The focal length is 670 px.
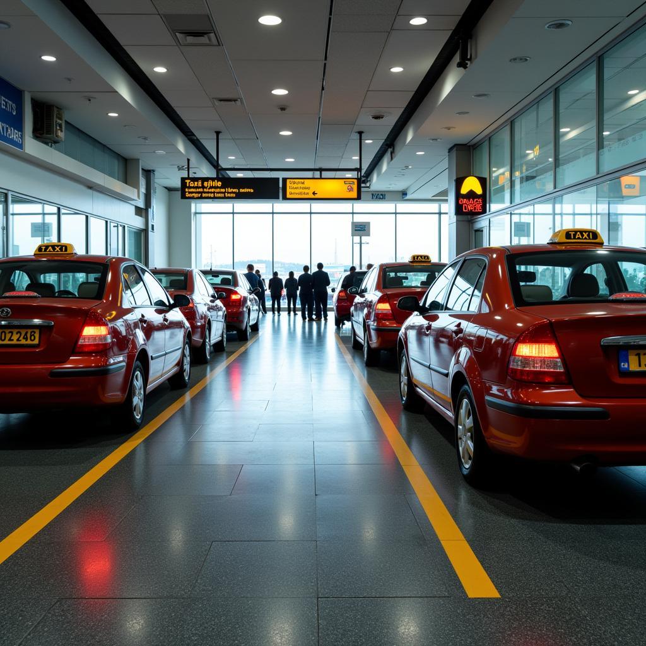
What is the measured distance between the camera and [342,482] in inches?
177

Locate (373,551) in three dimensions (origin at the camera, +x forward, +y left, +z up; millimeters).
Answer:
(3314, -250, -1127)

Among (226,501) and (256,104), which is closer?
(226,501)

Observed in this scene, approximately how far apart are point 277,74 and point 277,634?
38.7ft

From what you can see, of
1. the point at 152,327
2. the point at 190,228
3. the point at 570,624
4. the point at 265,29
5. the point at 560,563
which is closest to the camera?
the point at 570,624

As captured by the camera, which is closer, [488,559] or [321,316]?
[488,559]

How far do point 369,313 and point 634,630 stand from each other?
792 cm

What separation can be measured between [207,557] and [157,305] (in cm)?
442

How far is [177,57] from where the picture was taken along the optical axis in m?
11.8

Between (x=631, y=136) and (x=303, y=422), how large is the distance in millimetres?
6636

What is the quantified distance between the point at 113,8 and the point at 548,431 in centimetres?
888

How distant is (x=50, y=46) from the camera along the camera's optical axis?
1027 cm

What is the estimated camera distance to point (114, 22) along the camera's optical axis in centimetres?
1016

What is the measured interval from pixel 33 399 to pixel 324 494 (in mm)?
2458

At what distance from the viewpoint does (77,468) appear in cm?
481

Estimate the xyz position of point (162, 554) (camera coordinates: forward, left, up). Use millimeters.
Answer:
(3258, 778, -1123)

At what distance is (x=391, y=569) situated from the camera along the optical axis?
310 cm

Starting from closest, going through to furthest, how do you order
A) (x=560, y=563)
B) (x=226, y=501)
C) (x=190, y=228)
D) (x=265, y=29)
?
(x=560, y=563) < (x=226, y=501) < (x=265, y=29) < (x=190, y=228)

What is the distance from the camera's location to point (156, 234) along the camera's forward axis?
25.9 m

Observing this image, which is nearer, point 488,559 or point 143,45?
point 488,559

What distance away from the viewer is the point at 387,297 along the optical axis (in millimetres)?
9781

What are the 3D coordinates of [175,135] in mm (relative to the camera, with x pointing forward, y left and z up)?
(17938, 3947, 5007)

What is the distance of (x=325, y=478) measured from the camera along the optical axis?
456cm
